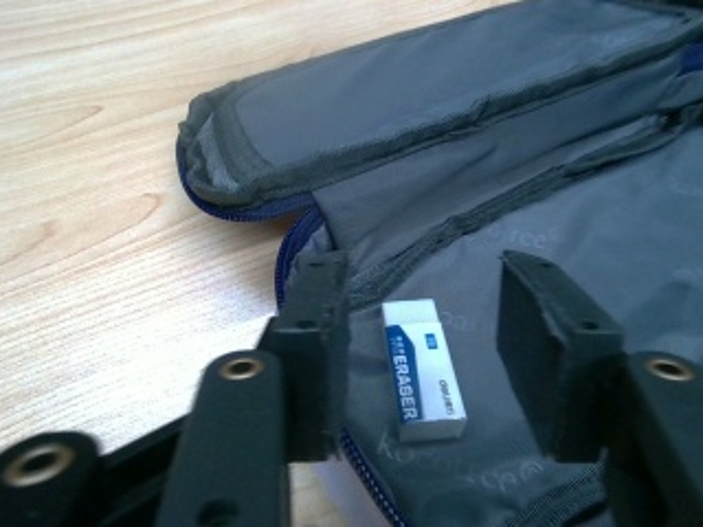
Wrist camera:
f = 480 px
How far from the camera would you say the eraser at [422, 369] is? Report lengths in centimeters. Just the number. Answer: 13.6
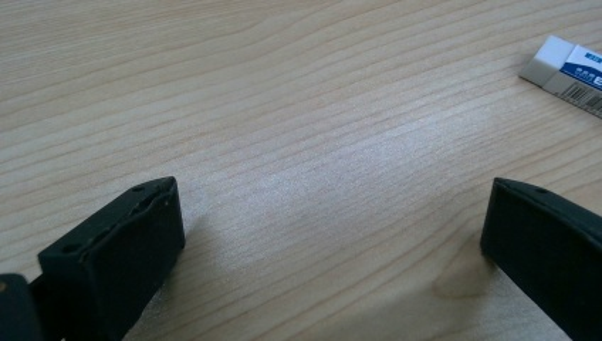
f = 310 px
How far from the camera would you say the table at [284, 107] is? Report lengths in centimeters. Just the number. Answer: 12.0
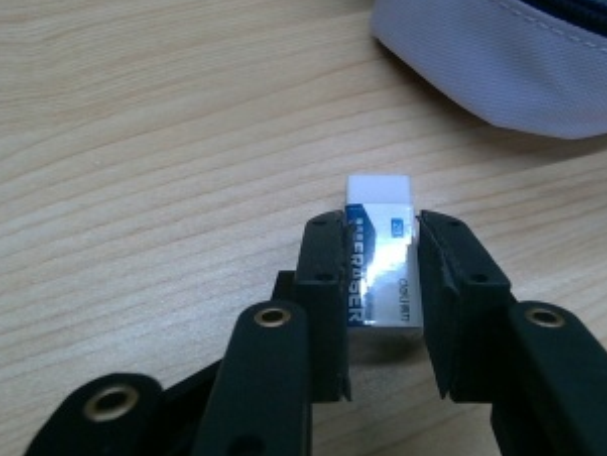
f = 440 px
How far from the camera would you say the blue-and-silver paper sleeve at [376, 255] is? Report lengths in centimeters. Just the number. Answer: 9.3
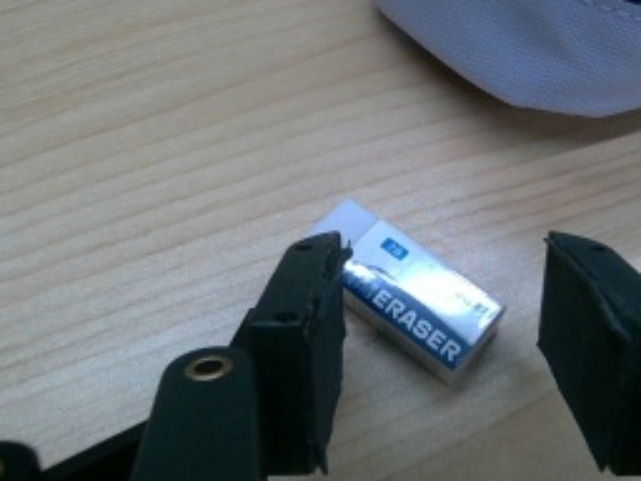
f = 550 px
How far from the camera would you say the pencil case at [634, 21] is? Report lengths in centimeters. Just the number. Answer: 9.8
